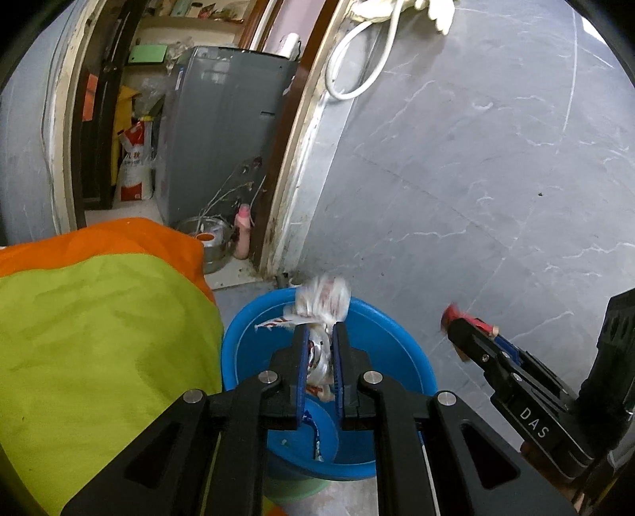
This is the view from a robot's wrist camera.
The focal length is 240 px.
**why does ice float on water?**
Ice is less dense than liquid water because its molecules spread out into an open crystal structure when it freezes.

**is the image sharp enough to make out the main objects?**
Yes, it's reasonably sharp and evenly lit, with the main objects easy to make out.

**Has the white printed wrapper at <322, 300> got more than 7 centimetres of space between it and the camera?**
Yep

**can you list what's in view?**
A blue bucket, a crumpled plastic wrapper, black gripper jaws, a green and orange cloth, a white hose or cable, a grey marbled floor and a doorway to a cluttered room.

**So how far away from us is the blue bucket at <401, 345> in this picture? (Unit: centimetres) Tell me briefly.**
Seen from the camera, the blue bucket at <401, 345> lies at a depth of 33.4 centimetres.

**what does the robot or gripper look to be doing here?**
putting crumpled plastic in a bin

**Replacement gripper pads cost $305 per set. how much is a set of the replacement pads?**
$305

